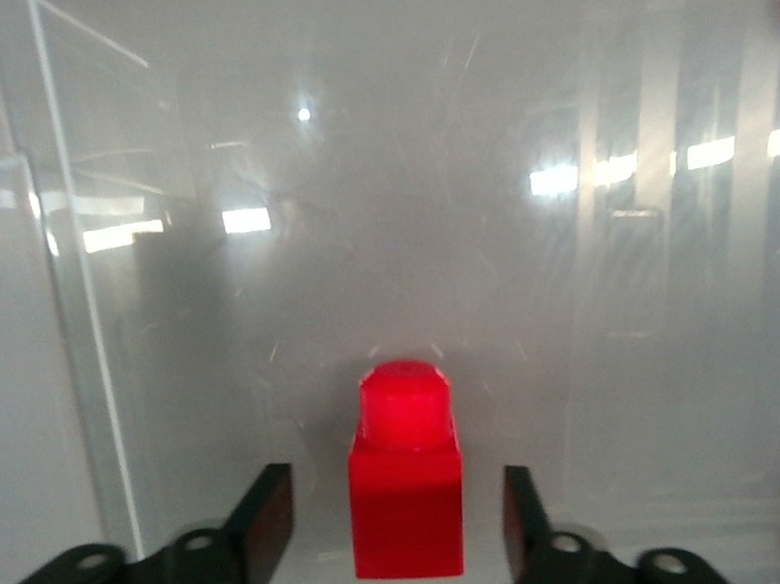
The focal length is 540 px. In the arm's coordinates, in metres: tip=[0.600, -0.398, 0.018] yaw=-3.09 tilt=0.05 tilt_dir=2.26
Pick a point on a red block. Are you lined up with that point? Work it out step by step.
Red block: pixel (403, 476)
Spot straight below the gripper: (396, 511)
Error right in the picture ≈ 0.003 m
Error up in the picture ≈ 0.020 m
Picture right, in the arm's axes = (cos(yaw), sin(yaw)) = (cos(-3.09), sin(-3.09)) = (-0.999, -0.052)
Picture up, in the arm's axes = (-sin(yaw), cos(yaw)) = (0.052, -0.999)
Move = error right × picture right + error up × picture up = 0.003 × (-0.999, -0.052) + 0.020 × (0.052, -0.999) = (-0.002, -0.020) m
Target = tip + move = (0.600, -0.398) + (-0.002, -0.020) = (0.598, -0.418) m
Distance to move = √((-0.002)² + (-0.020)²) = 0.02010 m
Lined up (within 0.02 m)? 0.02010 ≥ 0.02, so no
